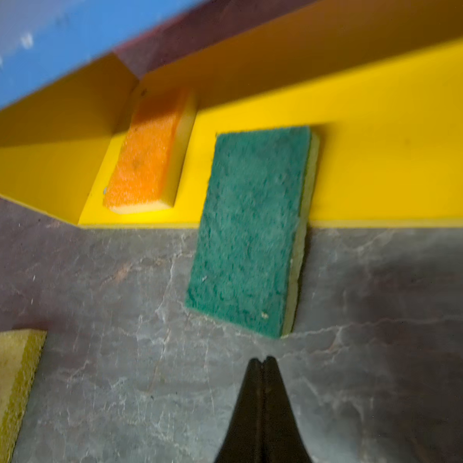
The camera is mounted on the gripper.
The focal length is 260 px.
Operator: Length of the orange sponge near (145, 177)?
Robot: 11.4 cm.
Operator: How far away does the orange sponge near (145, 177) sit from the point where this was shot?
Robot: 22.1 cm from the camera.
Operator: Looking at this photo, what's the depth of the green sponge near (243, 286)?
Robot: The depth is 15.3 cm.
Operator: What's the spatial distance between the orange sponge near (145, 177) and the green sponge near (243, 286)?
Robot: Around 13.2 cm.
